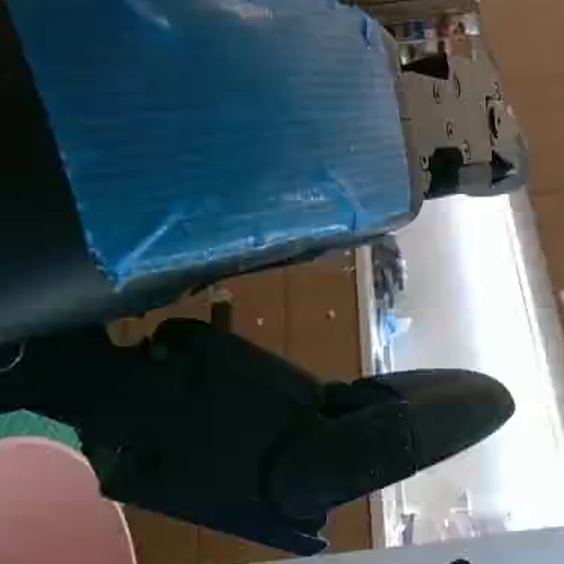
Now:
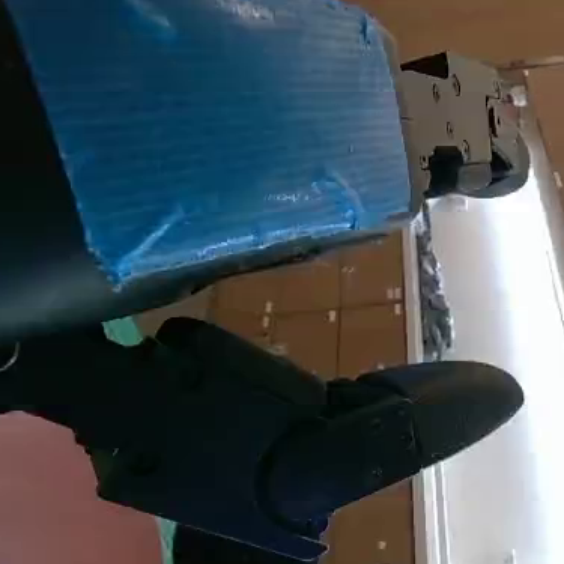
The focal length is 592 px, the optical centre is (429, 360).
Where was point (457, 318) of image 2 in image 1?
[410, 260]
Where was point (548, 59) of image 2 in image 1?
out of view
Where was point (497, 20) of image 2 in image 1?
out of view
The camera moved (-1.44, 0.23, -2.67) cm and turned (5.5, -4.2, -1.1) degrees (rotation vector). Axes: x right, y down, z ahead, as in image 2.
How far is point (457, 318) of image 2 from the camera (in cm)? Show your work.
In image 1: (410, 260)
Lens distortion: small
Corrected for the turn = (410, 260) rotated by (-5.5, 4.2, 1.1) degrees = (455, 318)
Shift in x = 455 - 457 = -2 px, too small to triangulate
Depth ~ 271.2 cm
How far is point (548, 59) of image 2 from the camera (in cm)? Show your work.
In image 1: out of view, so can't triangulate
Depth ~ 333.0 cm
